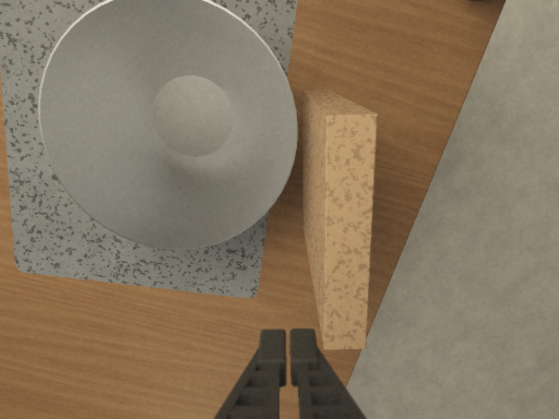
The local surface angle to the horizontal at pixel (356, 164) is 0 deg.
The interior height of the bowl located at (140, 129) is 119 millimeters.
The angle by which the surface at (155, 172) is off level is 57 deg.
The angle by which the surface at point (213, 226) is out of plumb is 26 deg.
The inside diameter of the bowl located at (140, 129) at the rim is 234 millimeters.
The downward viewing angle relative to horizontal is 71 deg.
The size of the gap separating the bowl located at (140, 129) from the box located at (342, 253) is 12 millimeters.
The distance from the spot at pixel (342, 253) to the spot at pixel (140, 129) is 311 millimeters.
